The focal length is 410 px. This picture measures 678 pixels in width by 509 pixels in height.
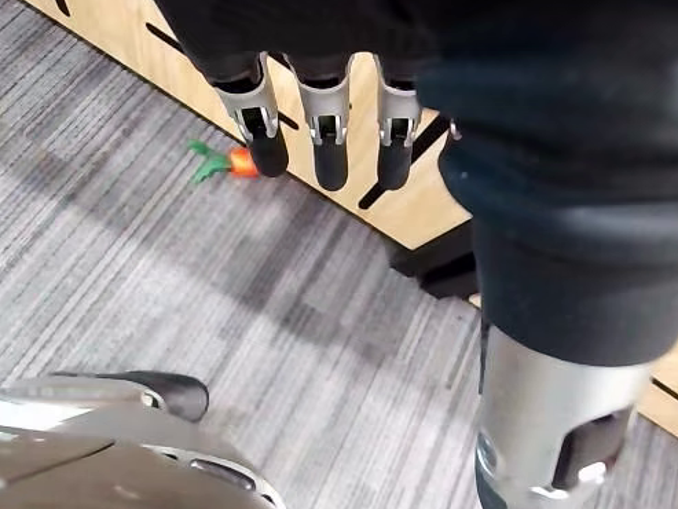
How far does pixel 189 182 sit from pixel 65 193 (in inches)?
6.19

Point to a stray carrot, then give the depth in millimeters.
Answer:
(241, 165), 687 millimeters

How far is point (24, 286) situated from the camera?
56.8 centimetres

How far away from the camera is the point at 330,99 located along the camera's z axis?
0.161 metres

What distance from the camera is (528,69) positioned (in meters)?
0.051

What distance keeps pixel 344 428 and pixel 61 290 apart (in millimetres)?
436

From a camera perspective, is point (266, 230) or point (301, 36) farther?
point (266, 230)

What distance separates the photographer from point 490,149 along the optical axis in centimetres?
6.2

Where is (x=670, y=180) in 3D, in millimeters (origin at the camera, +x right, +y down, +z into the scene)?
(42, -9, 50)

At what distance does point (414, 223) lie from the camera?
0.591 m

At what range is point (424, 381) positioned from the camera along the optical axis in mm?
690

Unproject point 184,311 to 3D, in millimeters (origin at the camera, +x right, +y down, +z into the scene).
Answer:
(-219, 83, 614)

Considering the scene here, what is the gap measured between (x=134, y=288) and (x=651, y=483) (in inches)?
39.51

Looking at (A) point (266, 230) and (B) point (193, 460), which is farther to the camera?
(A) point (266, 230)

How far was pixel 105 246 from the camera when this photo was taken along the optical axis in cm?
60.7

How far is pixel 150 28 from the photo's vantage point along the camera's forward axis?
0.571m

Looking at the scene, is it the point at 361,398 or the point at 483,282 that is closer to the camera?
the point at 483,282

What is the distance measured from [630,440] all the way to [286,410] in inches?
27.01
